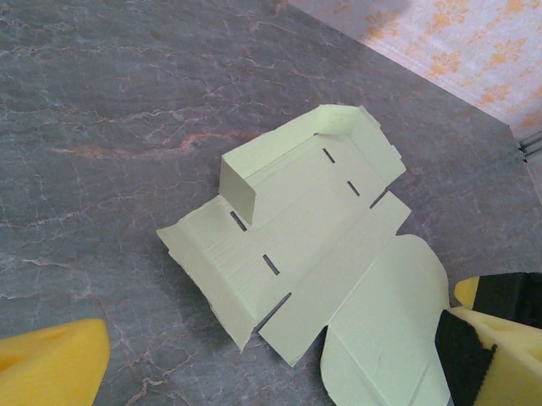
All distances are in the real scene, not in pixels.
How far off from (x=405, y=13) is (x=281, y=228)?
39.0cm

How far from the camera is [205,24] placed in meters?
0.35

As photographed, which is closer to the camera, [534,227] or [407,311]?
[407,311]

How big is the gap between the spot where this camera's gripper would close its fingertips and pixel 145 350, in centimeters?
15.0

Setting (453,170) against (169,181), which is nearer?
(169,181)

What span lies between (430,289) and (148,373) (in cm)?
29.4

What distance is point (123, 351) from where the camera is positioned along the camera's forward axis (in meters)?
0.20

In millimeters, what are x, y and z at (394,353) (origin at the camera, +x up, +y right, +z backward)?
(-136, 116, -301)

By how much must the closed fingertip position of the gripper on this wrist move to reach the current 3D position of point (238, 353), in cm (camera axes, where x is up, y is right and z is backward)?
(-7.2, -2.1, -14.3)

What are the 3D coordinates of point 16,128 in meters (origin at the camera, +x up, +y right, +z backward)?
(0.051, -0.169, -0.223)

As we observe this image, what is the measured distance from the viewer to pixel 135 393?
0.646 feet

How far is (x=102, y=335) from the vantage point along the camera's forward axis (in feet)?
0.30

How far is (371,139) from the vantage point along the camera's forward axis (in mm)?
396

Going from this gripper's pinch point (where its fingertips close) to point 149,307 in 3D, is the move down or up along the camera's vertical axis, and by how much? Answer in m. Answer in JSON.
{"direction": "down", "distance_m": 0.034}

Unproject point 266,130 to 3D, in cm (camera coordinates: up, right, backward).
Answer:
(7.4, -0.1, -33.7)

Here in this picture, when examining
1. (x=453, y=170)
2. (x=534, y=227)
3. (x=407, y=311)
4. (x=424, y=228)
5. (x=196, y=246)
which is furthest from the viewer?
(x=534, y=227)

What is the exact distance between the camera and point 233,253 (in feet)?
0.87

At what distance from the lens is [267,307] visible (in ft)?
0.85

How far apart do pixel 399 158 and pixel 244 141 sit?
20.6 cm

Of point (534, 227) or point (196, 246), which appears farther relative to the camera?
point (534, 227)

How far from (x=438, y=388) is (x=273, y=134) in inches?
11.07

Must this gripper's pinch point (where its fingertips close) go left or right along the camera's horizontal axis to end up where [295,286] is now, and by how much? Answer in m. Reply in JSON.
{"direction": "right", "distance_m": 0.023}

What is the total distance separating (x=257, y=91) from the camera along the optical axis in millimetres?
353

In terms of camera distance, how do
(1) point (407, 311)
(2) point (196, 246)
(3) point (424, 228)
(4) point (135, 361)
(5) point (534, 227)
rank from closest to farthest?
(4) point (135, 361), (2) point (196, 246), (1) point (407, 311), (3) point (424, 228), (5) point (534, 227)

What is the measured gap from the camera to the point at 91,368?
0.282 feet

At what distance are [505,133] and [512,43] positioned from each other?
19.9cm

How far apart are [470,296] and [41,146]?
0.39 meters
